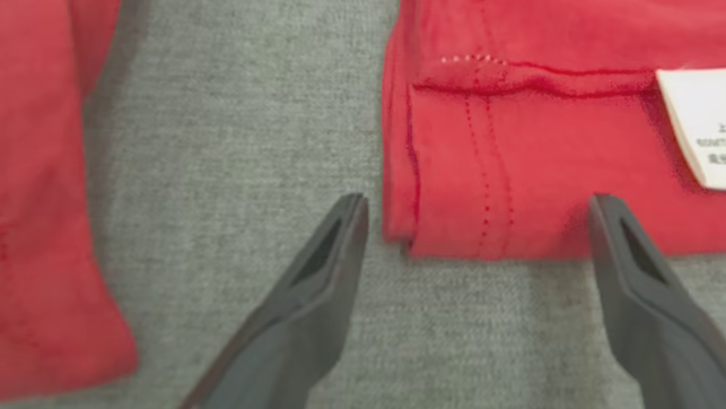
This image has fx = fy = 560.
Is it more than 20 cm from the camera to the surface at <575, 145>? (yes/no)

no

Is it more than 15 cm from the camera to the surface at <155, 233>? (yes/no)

no

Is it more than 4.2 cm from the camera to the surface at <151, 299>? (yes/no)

yes

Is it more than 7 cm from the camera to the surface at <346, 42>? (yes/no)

yes

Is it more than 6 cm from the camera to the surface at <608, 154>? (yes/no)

yes

